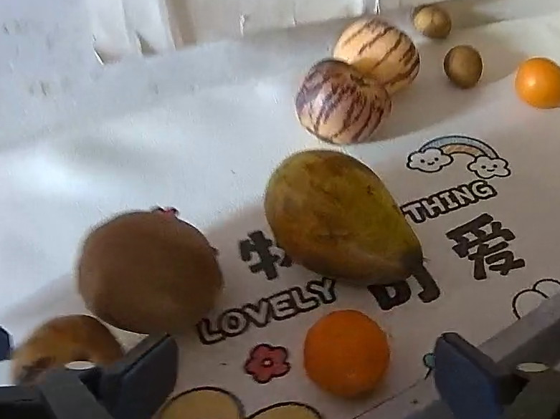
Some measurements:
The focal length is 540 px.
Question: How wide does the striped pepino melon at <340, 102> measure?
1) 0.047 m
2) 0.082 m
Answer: 1) 0.047 m

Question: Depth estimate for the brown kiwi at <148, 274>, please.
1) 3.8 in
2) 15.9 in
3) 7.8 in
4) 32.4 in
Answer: 3) 7.8 in

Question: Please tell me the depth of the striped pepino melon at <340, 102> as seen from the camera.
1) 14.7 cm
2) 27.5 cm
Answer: 2) 27.5 cm

